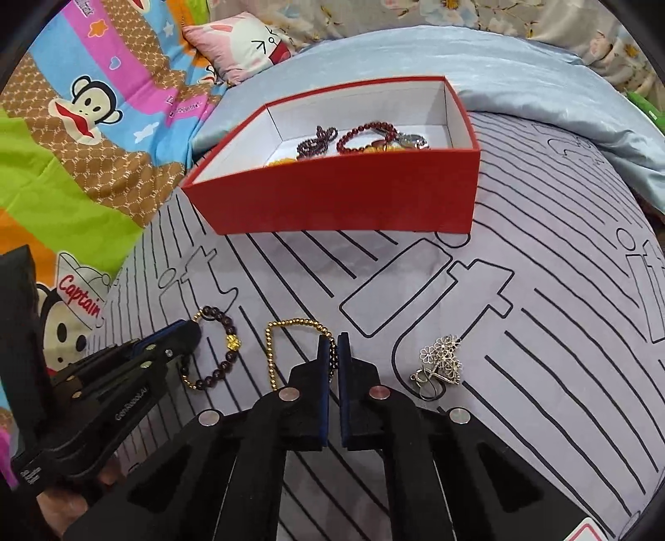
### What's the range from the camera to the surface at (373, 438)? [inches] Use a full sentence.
The surface at (373, 438) has a depth from the camera of 2.6 in.

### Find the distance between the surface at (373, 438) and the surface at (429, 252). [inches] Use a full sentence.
The surface at (373, 438) and the surface at (429, 252) sit about 5.0 in from each other.

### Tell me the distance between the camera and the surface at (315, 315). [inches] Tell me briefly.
The scene depth at the surface at (315, 315) is 6.3 in.

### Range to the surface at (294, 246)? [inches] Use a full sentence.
From the lens, the surface at (294, 246) is about 7.7 in away.

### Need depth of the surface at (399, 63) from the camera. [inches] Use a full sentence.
The range from the camera to the surface at (399, 63) is 13.7 in.

